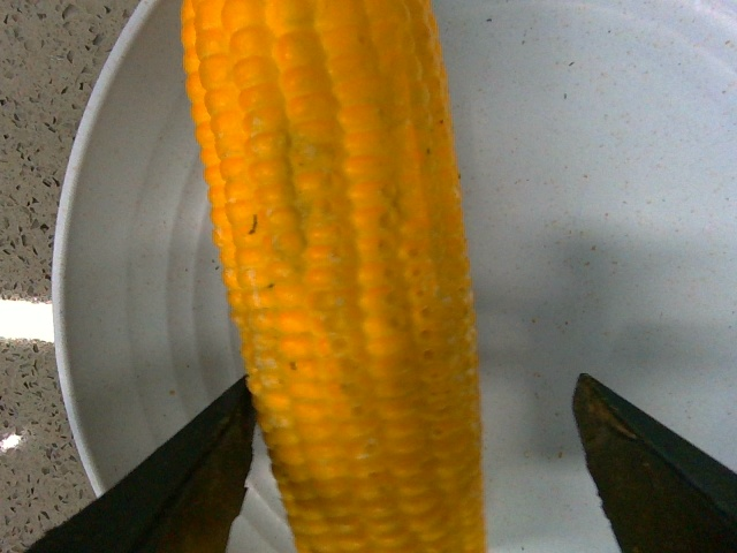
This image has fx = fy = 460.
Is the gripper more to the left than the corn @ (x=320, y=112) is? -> No.
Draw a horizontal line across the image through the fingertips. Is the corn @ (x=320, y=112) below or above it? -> Above.
